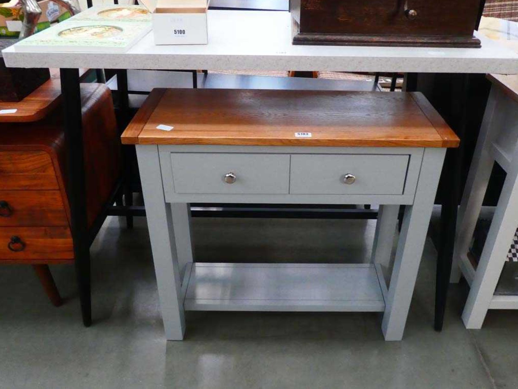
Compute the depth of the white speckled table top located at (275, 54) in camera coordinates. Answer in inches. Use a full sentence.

The estimated depth of the white speckled table top located at (275, 54) from the camera is 60.7 in.

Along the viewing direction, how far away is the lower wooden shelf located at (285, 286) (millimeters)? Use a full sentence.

Relative to the camera, the lower wooden shelf located at (285, 286) sits at a depth of 2086 mm.

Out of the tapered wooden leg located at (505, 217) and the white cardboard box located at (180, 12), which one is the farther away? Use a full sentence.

Ranking the tapered wooden leg located at (505, 217) and the white cardboard box located at (180, 12) by depth, the farther comes out as the tapered wooden leg.

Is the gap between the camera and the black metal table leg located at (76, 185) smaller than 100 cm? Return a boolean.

False

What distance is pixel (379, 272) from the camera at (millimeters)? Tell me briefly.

Looking through the camera, pixel (379, 272) is about 2148 mm away.

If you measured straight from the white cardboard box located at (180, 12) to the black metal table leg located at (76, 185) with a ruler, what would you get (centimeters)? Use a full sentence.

The white cardboard box located at (180, 12) and the black metal table leg located at (76, 185) are 63.7 cm apart.

